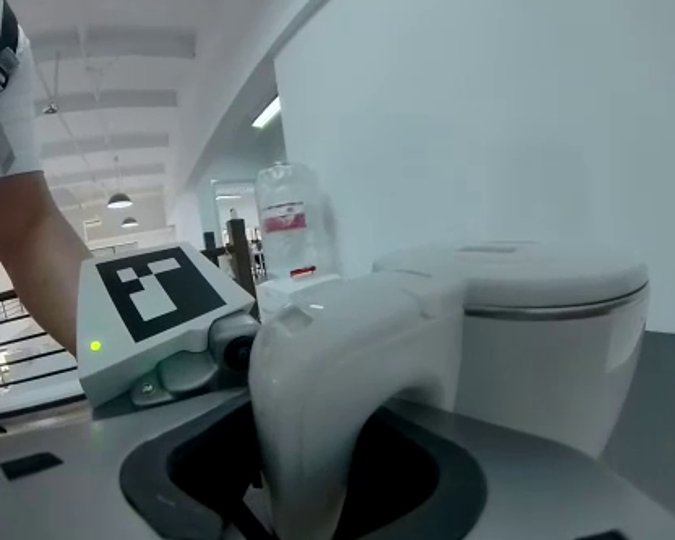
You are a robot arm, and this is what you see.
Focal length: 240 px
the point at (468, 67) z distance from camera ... 53 centimeters
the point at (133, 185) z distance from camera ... 438 centimeters
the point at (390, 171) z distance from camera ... 81 centimeters
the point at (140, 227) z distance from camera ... 465 centimeters
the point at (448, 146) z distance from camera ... 64 centimeters
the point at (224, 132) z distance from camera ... 202 centimeters
